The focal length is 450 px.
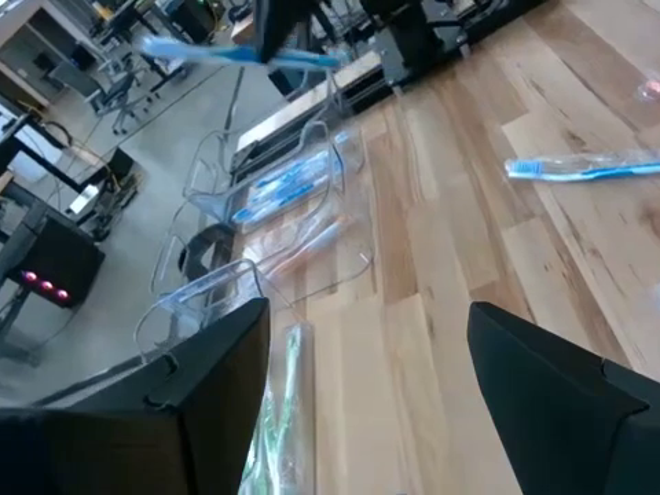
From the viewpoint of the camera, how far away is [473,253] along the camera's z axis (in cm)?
41.8

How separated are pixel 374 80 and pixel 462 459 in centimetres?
58.8

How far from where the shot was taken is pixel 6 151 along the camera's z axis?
3.671 meters

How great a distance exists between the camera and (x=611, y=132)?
40.9 cm

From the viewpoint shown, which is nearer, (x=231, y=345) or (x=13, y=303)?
(x=231, y=345)

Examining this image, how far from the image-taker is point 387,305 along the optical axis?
1.454 ft

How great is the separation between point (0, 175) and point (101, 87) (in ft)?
7.997

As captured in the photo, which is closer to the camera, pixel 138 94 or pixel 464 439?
pixel 464 439

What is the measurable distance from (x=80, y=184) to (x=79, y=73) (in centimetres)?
207.1

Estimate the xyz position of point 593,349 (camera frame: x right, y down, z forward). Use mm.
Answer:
(186, 72, 309)

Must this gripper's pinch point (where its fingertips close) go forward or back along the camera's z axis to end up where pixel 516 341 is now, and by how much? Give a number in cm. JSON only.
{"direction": "back", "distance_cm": 2.7}

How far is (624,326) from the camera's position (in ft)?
1.005

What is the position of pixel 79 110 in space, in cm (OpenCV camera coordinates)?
(-309.9, -168.9, 548.9)

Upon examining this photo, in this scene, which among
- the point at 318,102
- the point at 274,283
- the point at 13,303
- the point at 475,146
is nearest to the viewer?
the point at 475,146

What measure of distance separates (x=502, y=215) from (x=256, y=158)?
0.493 meters

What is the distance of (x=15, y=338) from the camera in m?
3.443

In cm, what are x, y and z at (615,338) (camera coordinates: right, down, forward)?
(19.9, 6.4, 30.5)

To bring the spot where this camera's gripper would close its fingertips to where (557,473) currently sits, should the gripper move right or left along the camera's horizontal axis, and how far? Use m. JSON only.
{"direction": "right", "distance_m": 0.027}

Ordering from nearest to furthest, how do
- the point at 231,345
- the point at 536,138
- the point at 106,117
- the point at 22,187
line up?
the point at 231,345 → the point at 536,138 → the point at 22,187 → the point at 106,117

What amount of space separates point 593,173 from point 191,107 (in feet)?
16.243

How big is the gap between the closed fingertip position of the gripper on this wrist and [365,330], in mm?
337

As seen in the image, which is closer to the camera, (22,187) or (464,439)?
(464,439)

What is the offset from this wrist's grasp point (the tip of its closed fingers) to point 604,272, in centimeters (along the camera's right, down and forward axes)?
(19.9, -0.1, 22.7)

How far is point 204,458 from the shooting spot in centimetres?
6.5

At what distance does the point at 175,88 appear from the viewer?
5.550 metres

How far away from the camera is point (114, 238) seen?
381.3 centimetres

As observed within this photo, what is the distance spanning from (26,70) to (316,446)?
20.610 ft
